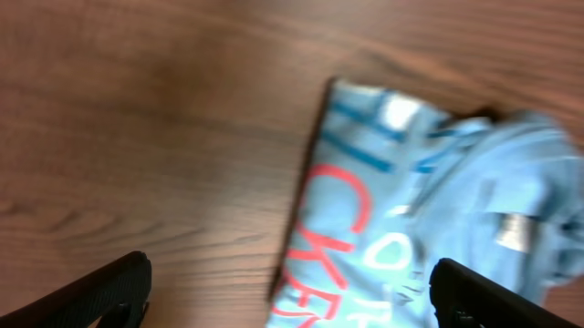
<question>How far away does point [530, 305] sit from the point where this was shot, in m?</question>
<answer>0.064 m from the camera.</answer>
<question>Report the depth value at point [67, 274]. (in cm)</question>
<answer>Depth: 24.3 cm.</answer>
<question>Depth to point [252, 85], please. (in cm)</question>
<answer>The camera is 19.8 cm from point [252, 85].</answer>
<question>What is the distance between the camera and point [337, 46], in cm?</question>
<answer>It's roughly 19.3 cm from the lens.</answer>
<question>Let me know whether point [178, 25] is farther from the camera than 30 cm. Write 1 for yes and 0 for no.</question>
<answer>0</answer>
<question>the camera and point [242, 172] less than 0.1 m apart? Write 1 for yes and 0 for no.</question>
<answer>0</answer>
